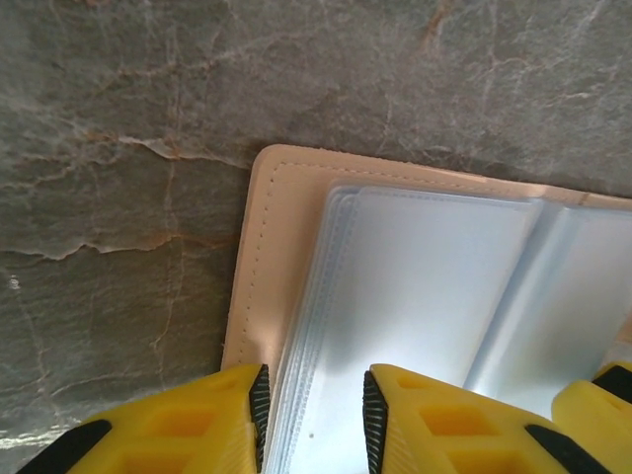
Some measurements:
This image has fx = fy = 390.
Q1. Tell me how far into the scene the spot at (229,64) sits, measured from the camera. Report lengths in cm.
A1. 6.9

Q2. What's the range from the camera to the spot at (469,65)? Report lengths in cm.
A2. 8.7

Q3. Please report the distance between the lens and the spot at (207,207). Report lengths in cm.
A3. 7.9

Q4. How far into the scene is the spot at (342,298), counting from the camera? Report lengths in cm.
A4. 9.3

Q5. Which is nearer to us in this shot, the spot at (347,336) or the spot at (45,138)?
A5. spot at (45,138)

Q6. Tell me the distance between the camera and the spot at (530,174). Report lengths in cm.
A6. 10.9

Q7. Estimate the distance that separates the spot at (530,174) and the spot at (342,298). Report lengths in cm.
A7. 6.5

